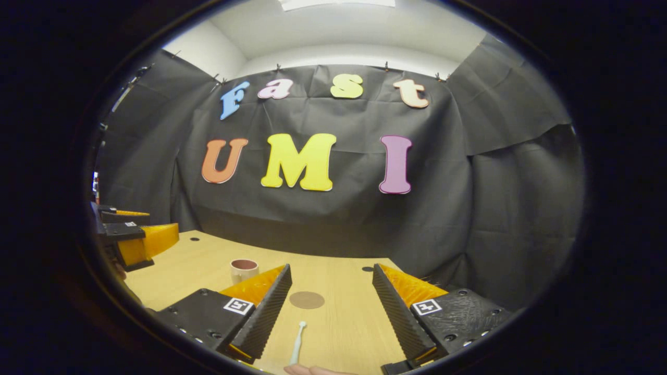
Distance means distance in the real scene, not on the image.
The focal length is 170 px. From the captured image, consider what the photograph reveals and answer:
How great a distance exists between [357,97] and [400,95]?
276 millimetres

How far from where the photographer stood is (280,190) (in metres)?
0.78

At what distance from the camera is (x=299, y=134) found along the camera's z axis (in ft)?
2.67

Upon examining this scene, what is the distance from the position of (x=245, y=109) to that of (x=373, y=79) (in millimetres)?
878

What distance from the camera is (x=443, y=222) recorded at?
68.5 centimetres

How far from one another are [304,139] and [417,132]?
58.6cm

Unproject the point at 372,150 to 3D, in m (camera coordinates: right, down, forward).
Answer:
(0.177, -0.222, 0.752)

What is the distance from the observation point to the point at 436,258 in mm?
674

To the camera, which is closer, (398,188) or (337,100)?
(398,188)

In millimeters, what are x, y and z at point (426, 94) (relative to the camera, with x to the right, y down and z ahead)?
(592, -715, 778)

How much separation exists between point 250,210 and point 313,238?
1.162 ft

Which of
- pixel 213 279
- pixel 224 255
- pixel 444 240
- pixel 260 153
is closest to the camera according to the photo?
pixel 213 279

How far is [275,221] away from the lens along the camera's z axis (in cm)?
75.2

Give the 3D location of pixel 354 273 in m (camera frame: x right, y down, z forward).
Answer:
(0.075, 0.351, 0.562)

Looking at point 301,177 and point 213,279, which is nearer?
point 213,279

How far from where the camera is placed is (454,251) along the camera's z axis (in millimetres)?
653

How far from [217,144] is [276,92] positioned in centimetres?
54.3

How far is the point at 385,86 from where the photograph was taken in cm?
83.0

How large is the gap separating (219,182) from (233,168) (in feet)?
0.42

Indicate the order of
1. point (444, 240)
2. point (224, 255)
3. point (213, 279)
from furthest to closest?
point (444, 240), point (224, 255), point (213, 279)

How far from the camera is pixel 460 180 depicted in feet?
2.23

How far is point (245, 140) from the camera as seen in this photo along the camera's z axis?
83.2 centimetres

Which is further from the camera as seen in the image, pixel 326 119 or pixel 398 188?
pixel 326 119
